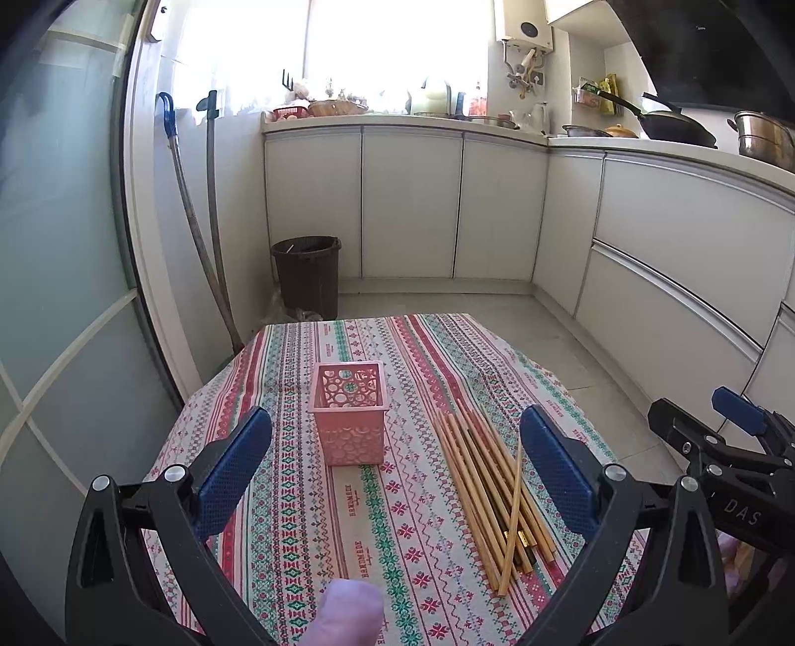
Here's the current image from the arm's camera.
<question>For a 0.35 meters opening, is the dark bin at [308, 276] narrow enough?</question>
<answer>yes</answer>
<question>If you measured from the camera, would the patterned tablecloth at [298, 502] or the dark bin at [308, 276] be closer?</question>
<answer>patterned tablecloth</answer>
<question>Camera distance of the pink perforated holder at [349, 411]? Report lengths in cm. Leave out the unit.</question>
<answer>27.8</answer>
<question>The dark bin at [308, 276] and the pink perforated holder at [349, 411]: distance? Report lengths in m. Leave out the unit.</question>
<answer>0.808</answer>
